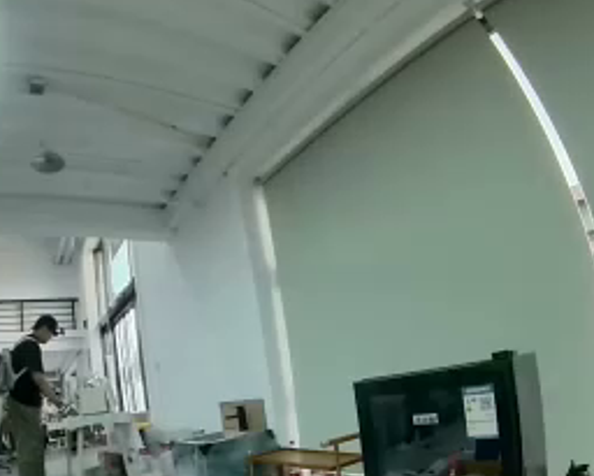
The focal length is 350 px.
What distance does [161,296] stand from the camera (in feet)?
12.030

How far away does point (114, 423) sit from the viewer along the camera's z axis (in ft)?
9.010

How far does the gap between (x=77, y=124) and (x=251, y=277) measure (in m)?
1.679

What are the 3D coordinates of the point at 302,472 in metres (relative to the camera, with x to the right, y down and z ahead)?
(0.096, 1.487, 1.949)

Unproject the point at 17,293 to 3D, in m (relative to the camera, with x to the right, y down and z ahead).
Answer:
(-4.161, 0.553, 4.281)

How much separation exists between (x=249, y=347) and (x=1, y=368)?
2559 millimetres

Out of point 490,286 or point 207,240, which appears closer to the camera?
point 490,286

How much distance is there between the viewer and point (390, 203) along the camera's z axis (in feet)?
6.981

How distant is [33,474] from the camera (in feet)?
7.095

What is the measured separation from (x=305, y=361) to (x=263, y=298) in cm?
55.0

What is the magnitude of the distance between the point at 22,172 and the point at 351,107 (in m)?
2.529

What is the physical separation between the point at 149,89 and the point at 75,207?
146.8 centimetres

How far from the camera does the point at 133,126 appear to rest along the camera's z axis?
2.532 meters

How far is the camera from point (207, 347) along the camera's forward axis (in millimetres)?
2868

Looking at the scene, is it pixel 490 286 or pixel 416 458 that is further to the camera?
pixel 490 286

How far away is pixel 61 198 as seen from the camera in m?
2.943

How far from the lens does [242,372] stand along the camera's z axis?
2.485 metres

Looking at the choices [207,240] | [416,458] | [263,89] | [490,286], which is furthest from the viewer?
[207,240]

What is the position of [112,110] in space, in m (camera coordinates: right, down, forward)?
(-1.210, -0.958, 2.323)

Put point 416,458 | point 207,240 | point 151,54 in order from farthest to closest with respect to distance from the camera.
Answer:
point 207,240 > point 151,54 > point 416,458

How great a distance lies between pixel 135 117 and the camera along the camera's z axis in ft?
8.074

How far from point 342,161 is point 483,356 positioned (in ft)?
4.815

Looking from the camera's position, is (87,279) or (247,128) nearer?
(247,128)
